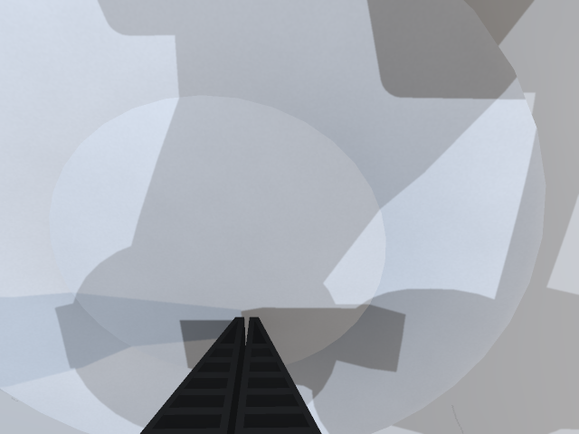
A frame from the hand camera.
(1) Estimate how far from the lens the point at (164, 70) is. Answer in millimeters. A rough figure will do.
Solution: It's 85 mm away.
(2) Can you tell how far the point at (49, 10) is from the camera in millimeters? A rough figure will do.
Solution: 74 mm or so.
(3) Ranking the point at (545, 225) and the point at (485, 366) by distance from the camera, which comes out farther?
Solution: It's the point at (485, 366).
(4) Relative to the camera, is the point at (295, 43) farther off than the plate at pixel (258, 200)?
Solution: No
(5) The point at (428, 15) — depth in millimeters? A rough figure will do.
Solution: It's roughly 74 mm from the lens.
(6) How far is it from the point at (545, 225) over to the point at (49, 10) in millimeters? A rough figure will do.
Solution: roughly 137 mm
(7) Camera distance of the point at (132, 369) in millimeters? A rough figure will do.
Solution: Depth: 134 mm.
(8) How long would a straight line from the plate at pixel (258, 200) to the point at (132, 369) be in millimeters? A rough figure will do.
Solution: Close to 80 mm.
